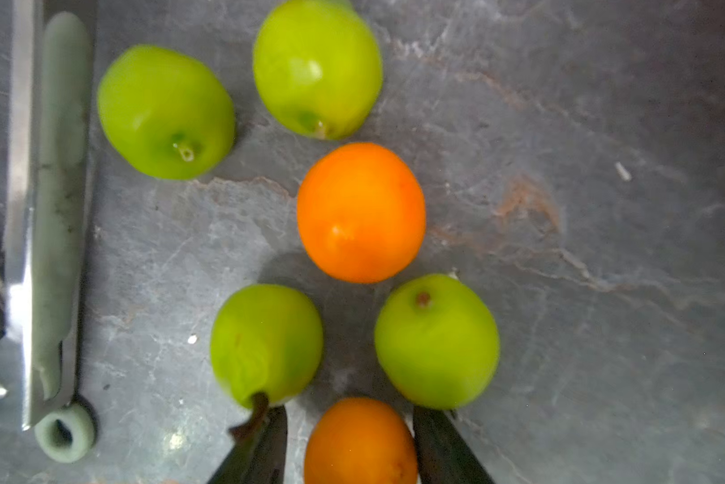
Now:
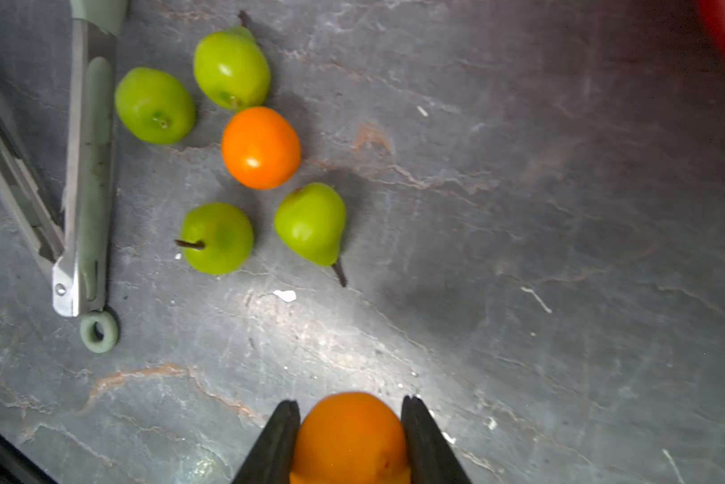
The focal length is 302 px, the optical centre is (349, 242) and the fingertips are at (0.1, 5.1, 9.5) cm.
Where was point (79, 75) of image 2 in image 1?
[29, 44]
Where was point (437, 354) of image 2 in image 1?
out of view
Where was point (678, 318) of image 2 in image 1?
out of view
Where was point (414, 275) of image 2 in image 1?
[566, 413]
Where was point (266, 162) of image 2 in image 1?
[373, 242]
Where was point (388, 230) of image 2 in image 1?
[535, 345]
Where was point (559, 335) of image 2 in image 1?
out of view
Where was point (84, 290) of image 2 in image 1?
[40, 390]
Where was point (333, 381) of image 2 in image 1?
out of view
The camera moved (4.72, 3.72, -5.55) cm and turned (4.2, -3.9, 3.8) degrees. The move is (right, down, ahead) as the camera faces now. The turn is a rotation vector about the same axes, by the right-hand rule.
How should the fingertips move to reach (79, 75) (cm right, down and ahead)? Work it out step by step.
Match in image 1: (29, 44)
Lens distortion: small, but non-square pixels can throw off triangulation
Estimated depth: about 14.3 cm
Right of the camera: about -12.8 cm
Down from the camera: about -7.4 cm
Offset = (right, down, depth) - fingertips = (-12.8, -7.4, 14.3) - (0.1, 5.1, 9.5) = (-12.9, -12.5, 4.8) cm
Is that point where the fingertips would close? no
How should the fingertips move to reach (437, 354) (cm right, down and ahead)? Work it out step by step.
Match in image 1: out of view, so can't triangulate
Estimated depth: about 14.2 cm
Right of the camera: about 4.1 cm
Down from the camera: about 4.9 cm
Offset = (right, down, depth) - fingertips = (4.1, 4.9, 14.2) - (0.1, 5.1, 9.5) = (4.0, -0.2, 4.7) cm
Is that point where the fingertips would close? no
